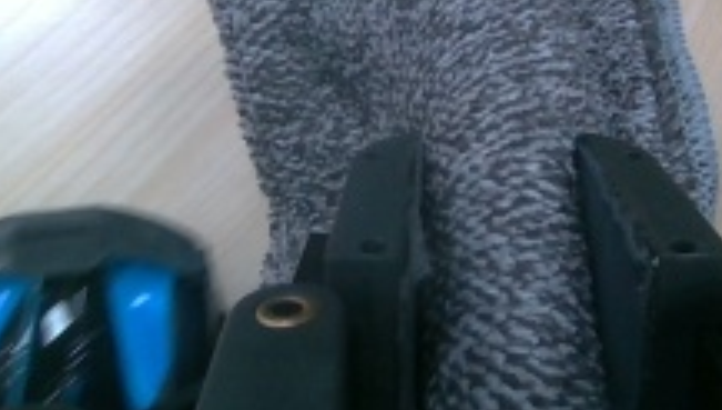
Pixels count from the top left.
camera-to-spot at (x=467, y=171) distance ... 4 inches
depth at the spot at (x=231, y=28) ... 5 inches
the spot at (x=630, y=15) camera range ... 5 inches
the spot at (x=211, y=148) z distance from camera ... 8 inches
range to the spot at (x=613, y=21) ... 5 inches
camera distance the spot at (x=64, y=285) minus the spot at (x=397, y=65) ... 2 inches
